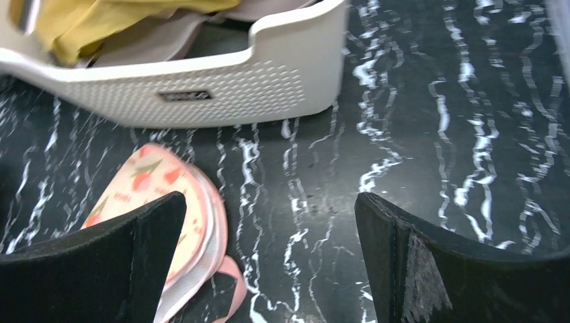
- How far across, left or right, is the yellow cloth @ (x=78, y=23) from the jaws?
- 18.9cm left
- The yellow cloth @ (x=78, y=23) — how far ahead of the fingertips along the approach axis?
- Approx. 20.5cm
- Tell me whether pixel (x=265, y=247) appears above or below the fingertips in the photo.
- Below
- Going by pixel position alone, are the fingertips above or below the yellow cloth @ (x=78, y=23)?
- Below
